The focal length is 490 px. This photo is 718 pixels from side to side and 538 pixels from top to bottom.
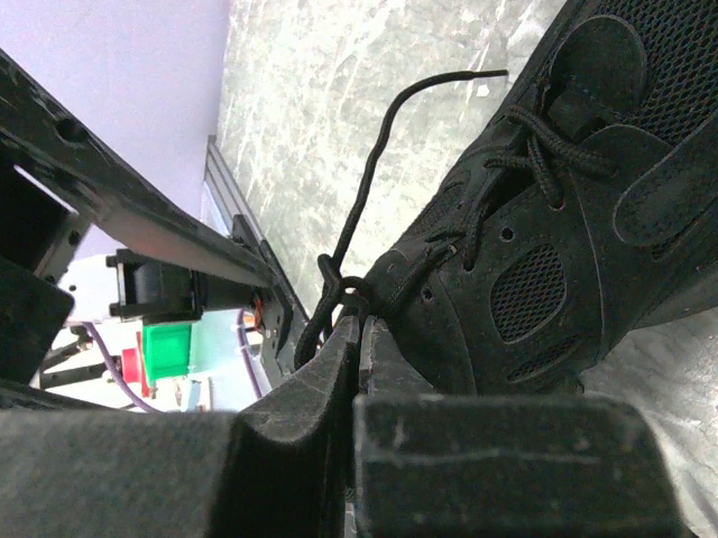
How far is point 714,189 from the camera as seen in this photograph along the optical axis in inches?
4.29

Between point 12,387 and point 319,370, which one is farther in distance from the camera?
point 12,387

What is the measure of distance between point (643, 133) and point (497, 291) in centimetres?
5.5

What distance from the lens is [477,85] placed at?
0.252 meters

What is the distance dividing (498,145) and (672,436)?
12.8 centimetres

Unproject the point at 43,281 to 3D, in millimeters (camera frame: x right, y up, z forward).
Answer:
(-114, -5, 181)

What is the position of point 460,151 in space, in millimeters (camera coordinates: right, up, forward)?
(57, 65, 267)

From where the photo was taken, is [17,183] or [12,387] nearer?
[12,387]

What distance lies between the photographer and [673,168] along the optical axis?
11.0 cm

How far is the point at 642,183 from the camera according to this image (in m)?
0.114

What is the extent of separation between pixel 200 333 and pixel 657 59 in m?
0.902

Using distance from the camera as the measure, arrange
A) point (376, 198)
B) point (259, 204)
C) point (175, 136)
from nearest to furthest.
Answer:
point (376, 198) → point (259, 204) → point (175, 136)

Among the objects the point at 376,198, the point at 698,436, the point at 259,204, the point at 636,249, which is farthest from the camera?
the point at 259,204

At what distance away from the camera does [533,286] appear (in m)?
0.135

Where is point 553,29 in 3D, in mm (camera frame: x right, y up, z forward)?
(54, 67, 131)

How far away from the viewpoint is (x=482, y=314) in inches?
5.53

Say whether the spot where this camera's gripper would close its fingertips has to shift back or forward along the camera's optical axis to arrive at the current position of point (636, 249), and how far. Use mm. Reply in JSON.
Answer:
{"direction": "back", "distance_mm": 29}

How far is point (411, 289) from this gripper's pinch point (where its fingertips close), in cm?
1.8

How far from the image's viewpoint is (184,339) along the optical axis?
1.006 meters

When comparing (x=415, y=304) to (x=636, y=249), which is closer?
(x=636, y=249)

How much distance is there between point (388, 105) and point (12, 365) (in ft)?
0.824

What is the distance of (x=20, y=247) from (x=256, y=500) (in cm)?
18.0

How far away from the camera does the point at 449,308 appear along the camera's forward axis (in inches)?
5.67

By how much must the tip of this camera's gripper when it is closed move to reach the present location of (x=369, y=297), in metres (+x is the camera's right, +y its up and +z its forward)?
(0.001, 0.009, 0.012)

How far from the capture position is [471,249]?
140 mm

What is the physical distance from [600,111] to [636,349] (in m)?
0.106

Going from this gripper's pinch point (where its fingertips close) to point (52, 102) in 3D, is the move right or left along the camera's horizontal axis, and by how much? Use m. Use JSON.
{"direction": "left", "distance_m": 0.094}
